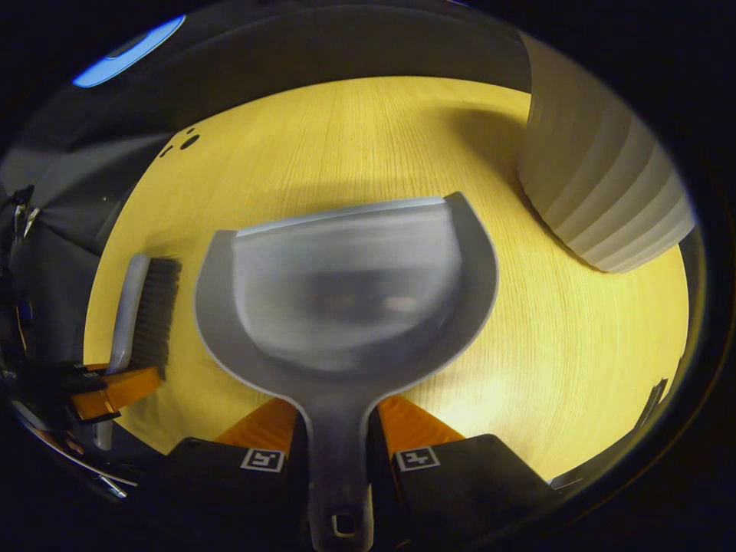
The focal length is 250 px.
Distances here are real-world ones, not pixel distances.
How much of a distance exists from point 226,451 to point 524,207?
0.28m

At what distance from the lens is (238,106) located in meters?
0.35

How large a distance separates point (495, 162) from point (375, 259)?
192 mm

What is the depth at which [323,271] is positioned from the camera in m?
0.17

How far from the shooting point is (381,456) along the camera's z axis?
6.9 cm

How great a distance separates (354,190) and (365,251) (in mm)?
82

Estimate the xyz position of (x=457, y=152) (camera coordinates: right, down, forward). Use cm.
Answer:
(10.3, -15.1, 22.6)

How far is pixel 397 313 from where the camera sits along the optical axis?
0.530ft

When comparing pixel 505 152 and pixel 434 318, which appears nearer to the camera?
pixel 434 318

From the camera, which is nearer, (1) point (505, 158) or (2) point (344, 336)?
(2) point (344, 336)

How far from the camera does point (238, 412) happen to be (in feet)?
0.50

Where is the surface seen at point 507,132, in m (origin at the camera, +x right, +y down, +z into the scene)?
(0.199, -0.217, 0.235)

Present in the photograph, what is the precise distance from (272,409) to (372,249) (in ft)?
0.44

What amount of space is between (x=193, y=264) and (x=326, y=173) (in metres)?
0.18

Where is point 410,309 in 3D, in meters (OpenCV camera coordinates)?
(0.029, 0.025, 0.162)

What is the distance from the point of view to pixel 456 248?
6.77 inches

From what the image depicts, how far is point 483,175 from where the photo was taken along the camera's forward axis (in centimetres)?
21.1

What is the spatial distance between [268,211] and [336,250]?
0.328 feet

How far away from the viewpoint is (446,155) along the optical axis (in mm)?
225

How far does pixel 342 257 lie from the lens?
0.18 meters
